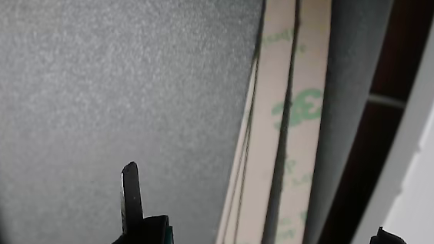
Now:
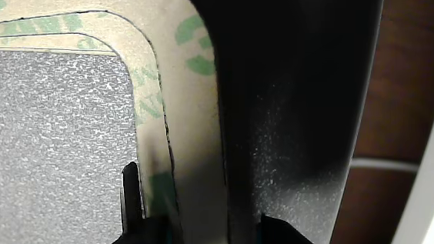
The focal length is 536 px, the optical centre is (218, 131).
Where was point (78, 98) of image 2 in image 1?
out of view
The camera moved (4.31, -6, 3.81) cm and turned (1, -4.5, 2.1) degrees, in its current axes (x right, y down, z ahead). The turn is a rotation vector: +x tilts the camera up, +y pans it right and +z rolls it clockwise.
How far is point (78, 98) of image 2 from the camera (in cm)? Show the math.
Same point in image 1: out of view, so can't triangulate
Depth ~ 12.8 cm
